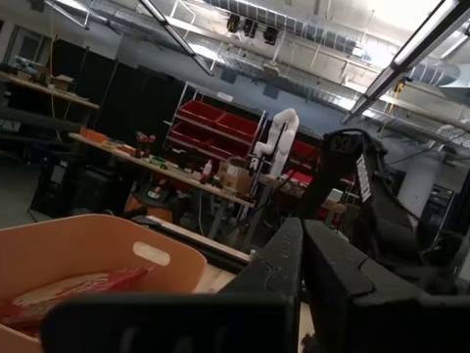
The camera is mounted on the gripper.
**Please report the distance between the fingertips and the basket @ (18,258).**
The basket @ (18,258) is 15.5 inches away.

